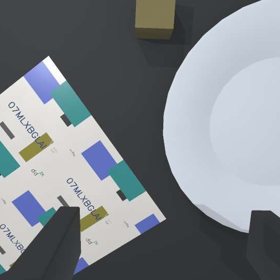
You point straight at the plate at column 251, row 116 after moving 10.1 centimeters to the right and 4.0 centimeters up.
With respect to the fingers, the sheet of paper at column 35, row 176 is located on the left.
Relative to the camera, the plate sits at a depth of 21.4 centimeters.
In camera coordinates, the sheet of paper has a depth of 24.0 centimeters.
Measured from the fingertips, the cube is 16.1 centimeters away.
